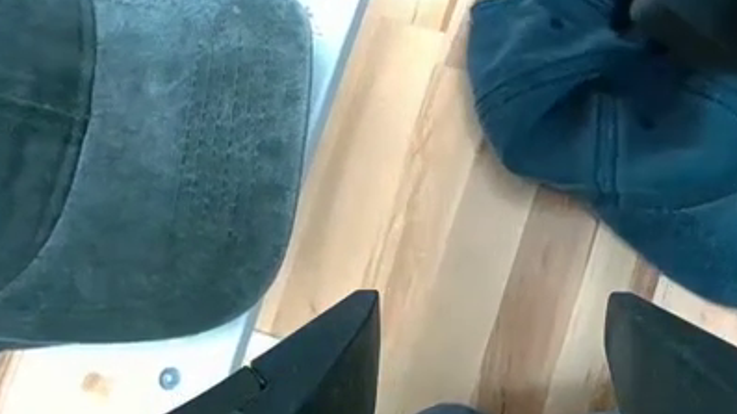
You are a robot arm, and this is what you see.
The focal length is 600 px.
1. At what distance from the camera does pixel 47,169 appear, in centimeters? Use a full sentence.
The estimated depth of pixel 47,169 from the camera is 21.7 centimeters.
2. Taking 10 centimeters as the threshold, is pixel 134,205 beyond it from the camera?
Yep.
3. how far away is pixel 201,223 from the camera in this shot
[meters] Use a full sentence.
From the lens, pixel 201,223 is about 0.225 meters away.
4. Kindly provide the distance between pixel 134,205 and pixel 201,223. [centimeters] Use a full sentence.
Measured point to point, pixel 134,205 and pixel 201,223 are 2.4 centimeters apart.
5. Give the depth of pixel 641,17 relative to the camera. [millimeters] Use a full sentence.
From the viewpoint of this photo, pixel 641,17 is 238 millimeters away.
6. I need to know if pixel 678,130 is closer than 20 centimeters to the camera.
Nope.
